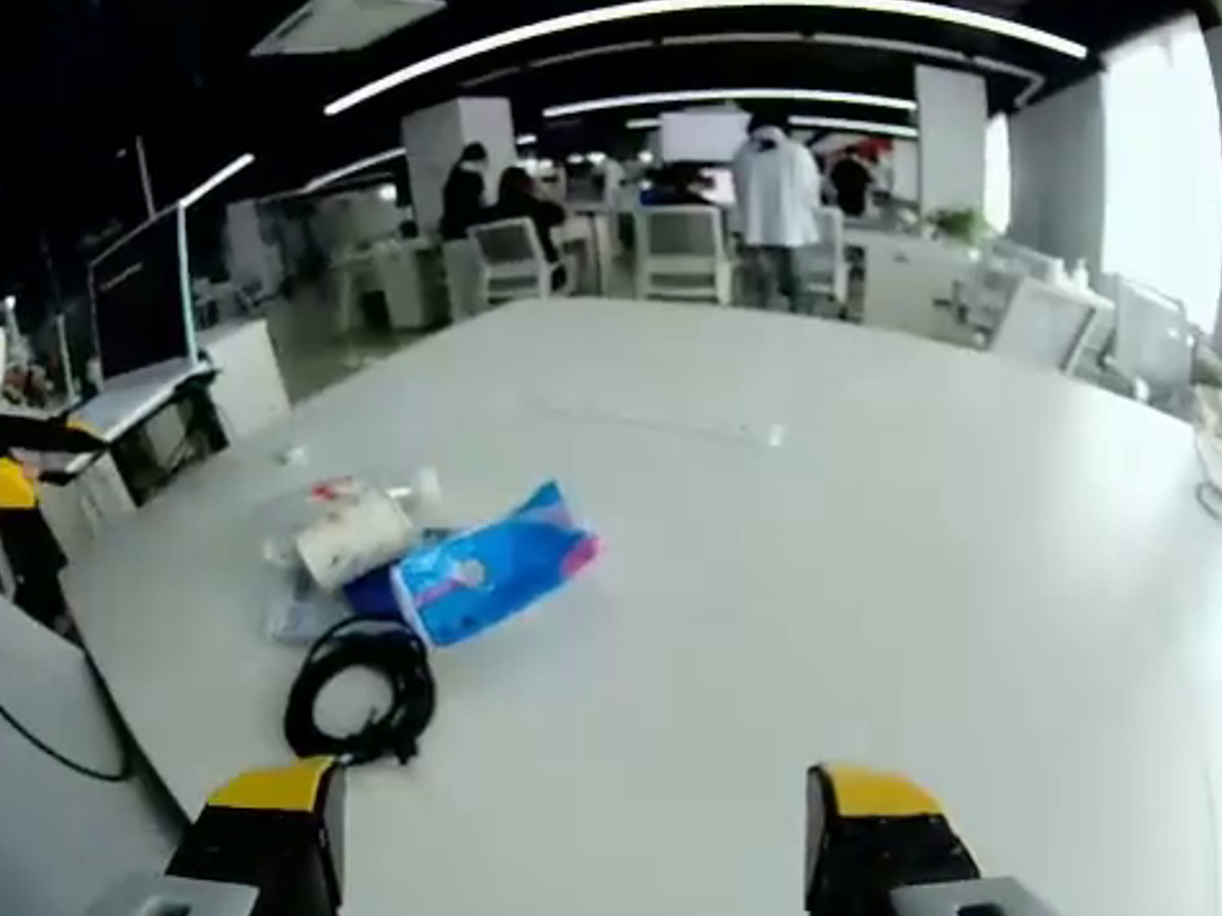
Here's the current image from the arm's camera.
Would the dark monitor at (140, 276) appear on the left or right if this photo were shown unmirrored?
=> left
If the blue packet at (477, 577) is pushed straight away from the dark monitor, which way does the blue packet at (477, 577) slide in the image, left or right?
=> right
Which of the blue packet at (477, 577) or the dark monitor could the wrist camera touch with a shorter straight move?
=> the blue packet
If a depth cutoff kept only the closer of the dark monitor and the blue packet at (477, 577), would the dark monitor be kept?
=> no
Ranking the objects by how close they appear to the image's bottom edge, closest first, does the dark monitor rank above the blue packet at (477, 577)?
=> no
